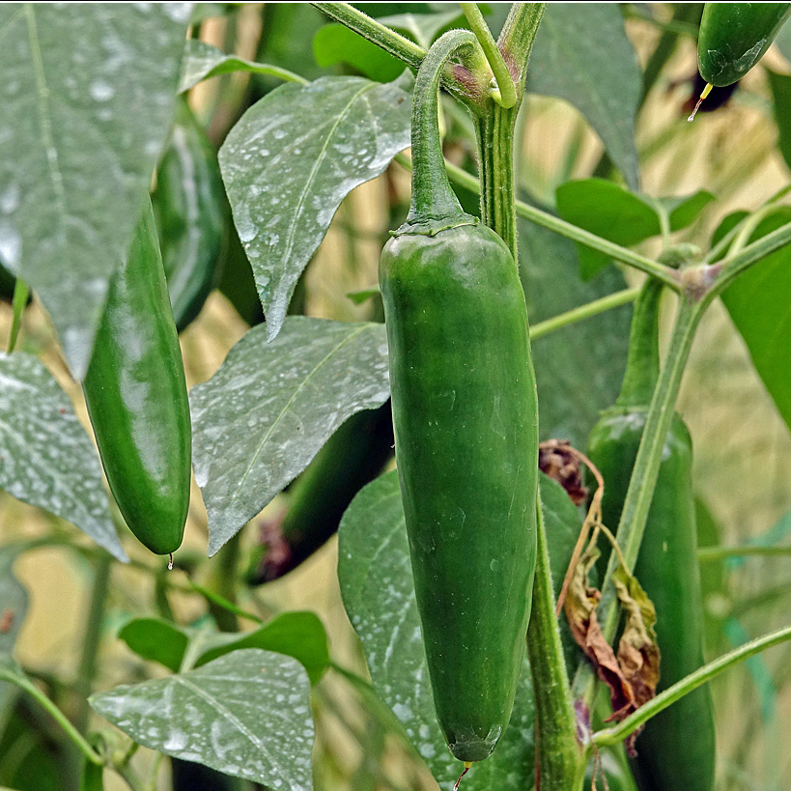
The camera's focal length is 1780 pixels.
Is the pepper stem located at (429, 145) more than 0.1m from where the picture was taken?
Yep
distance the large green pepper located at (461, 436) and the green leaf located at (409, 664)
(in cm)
Estimated: 8.7cm.
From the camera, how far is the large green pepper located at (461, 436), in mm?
The camera is 292mm from the large green pepper located at (461, 436).
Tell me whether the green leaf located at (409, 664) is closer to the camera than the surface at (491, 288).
Nope
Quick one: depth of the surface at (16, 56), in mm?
Estimated at 242mm.
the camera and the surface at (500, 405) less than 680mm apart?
Yep
